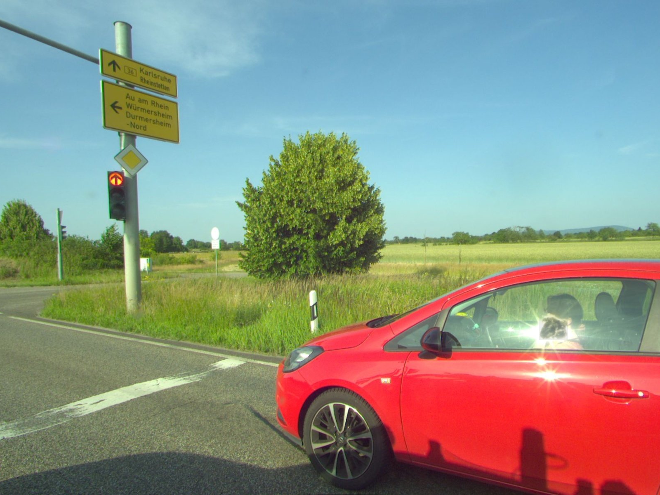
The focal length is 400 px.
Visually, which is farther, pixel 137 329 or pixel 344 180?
pixel 344 180

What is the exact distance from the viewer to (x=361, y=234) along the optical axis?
17.6 m

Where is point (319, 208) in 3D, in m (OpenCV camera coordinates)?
(-0.43, -1.60, 17.14)

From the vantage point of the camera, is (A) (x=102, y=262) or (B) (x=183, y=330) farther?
(A) (x=102, y=262)

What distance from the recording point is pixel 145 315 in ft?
31.0

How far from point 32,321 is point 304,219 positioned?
32.9ft

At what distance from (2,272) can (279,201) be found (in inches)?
789

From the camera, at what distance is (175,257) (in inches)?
2652

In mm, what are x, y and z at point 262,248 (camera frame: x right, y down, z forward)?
(-2955, 20, 17755)

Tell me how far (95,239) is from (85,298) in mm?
21738

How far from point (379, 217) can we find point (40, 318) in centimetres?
1268

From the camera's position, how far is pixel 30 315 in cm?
1081

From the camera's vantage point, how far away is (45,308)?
1128cm

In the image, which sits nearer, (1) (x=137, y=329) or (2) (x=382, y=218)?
(1) (x=137, y=329)

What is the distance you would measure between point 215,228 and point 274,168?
5.20 m

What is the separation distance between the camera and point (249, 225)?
19710mm

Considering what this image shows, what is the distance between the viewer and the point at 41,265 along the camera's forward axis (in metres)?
27.1

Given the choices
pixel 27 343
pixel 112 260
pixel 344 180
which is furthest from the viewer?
pixel 112 260

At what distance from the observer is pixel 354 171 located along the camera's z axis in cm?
1855

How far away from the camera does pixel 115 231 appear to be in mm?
30822

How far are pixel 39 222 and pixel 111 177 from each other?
37.3 m

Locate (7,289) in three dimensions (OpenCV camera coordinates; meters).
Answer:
(-14.58, 1.82, 18.70)

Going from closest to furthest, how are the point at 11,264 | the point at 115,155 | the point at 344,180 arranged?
the point at 115,155
the point at 344,180
the point at 11,264
